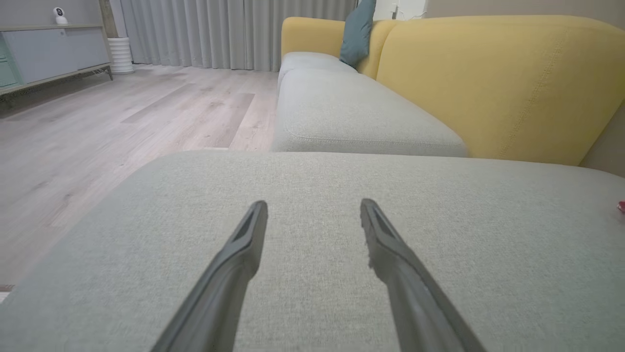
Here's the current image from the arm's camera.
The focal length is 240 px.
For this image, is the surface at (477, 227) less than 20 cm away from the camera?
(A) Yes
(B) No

(B)

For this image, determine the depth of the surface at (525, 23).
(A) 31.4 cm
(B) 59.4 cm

(B)

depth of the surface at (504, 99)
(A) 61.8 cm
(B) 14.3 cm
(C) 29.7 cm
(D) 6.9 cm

(A)

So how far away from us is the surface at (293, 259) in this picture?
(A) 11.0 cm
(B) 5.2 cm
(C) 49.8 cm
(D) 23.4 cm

(D)

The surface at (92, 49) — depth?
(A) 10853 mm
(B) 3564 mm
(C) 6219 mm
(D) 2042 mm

(D)

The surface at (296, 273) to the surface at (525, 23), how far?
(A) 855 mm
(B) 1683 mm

(A)

